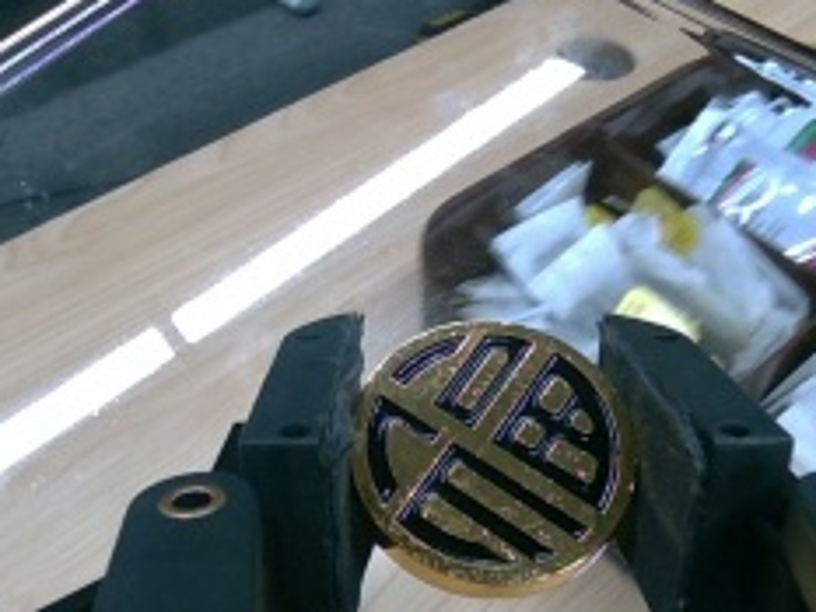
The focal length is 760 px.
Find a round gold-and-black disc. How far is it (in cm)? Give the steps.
Pixel: (492, 459)
Endpoints: (493, 323), (493, 592)
Size in the image = 592 − 323 = 269 px
Physical size ≈ 3.5 cm
Depth = focal length × physical size / size in the image = 760 × 3.5 / 269 = 9.9 cm
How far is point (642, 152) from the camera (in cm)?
36.2
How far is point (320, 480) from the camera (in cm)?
7.8
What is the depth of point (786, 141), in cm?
34.5
